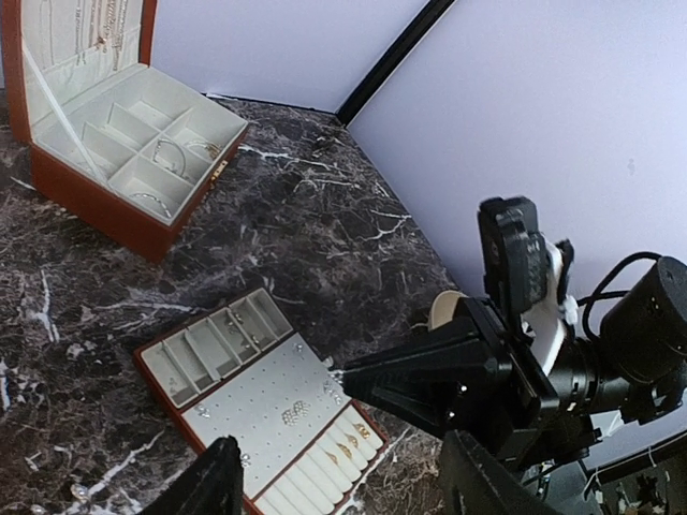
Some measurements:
How much approach distance remains between the fingertips and the jewelry tray @ 234,372? Round it. -> ~17 cm
Is the jewelry tray @ 234,372 rightward of where the gripper currently is? Answer yes or no. -> no
